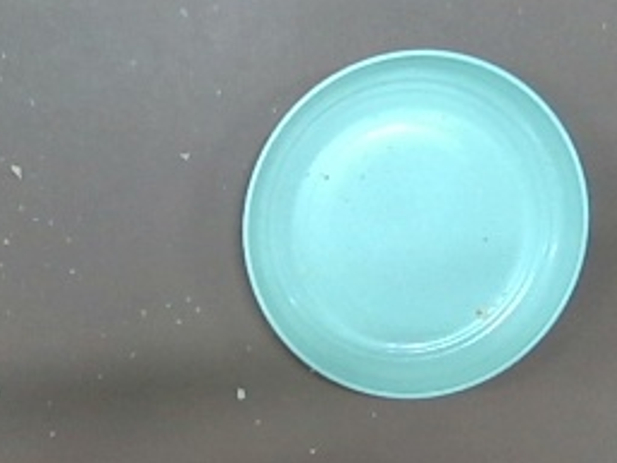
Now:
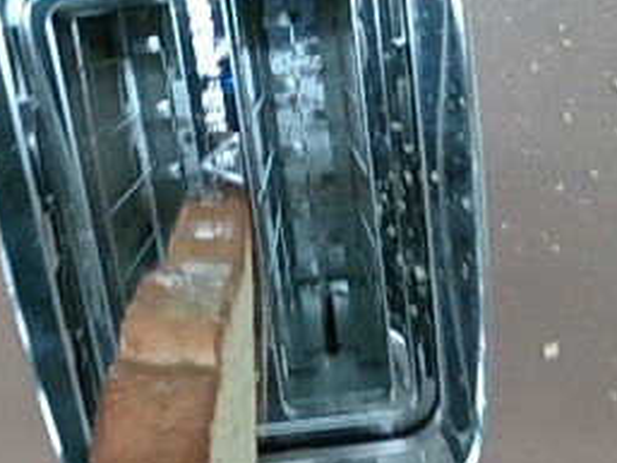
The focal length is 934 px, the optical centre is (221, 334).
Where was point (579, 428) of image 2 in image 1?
[27, 462]
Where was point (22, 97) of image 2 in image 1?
out of view
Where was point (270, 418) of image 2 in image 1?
out of view
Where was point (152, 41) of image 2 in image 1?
out of view
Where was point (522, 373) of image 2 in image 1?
out of view
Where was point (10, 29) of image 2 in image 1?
out of view
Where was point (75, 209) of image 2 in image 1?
out of view
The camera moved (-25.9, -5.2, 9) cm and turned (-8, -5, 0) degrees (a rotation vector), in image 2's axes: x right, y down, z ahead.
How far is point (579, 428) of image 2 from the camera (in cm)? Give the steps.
Match in image 1: (27, 462)
Lens distortion: small
Corrected for the turn = (27, 462) rotated by (8, 5, 0) degrees = (112, 330)
Parallax in x = 112 - 579 = -467 px
Pixels from centre = 112 - 221 = -109 px
Depth = (focal length · move right - pixels from centre · move ahead) / parallax = (934 · (-25.9) - (-109) · 9) / (-467) = (-24190.6 - (-981)) / (-467) = -23209.6 / (-467) = 49.7 cm
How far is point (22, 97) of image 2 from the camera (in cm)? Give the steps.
Match in image 1: out of view, so can't triangulate
Depth ≈ 27.7 cm
